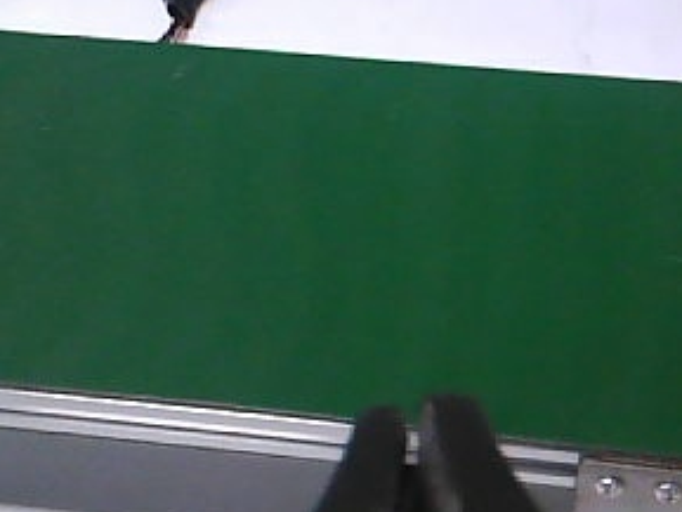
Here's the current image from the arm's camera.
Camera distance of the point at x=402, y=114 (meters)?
Approximately 0.394 meters.
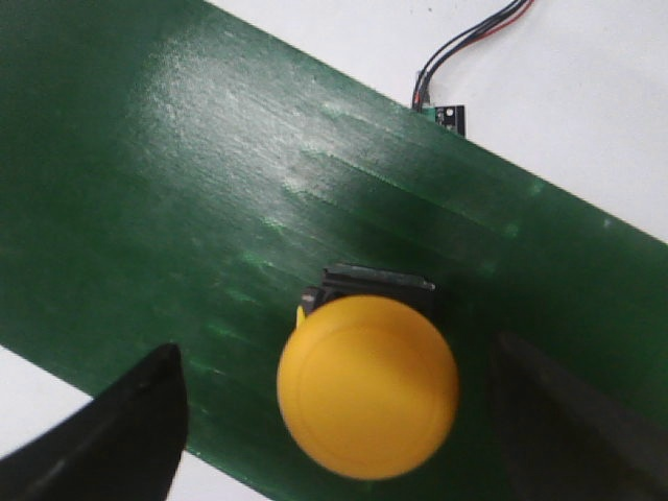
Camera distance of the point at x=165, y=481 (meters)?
Approximately 0.101 meters.
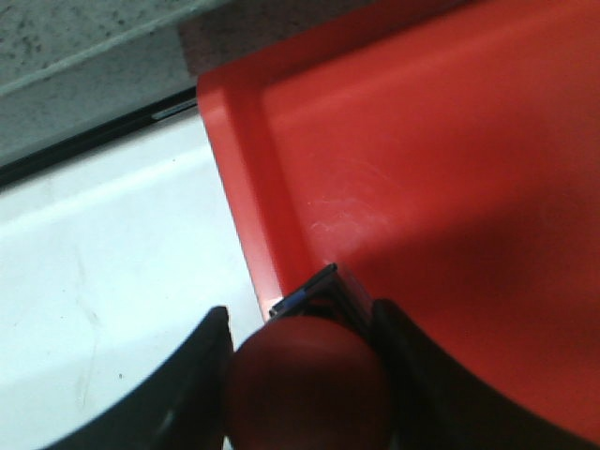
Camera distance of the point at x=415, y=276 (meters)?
Approximately 0.217 meters.
